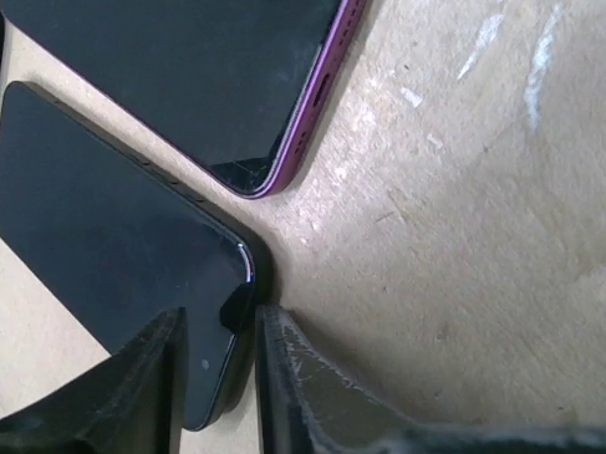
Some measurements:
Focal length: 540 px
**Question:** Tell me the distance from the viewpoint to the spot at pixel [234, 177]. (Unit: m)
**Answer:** 0.142 metres

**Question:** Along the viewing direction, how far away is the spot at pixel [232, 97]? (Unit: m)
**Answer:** 0.137 metres

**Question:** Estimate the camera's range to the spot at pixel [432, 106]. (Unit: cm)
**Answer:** 11.5 centimetres

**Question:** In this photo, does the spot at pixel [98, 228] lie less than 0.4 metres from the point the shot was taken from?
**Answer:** Yes

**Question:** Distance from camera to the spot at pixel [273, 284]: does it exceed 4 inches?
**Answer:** Yes

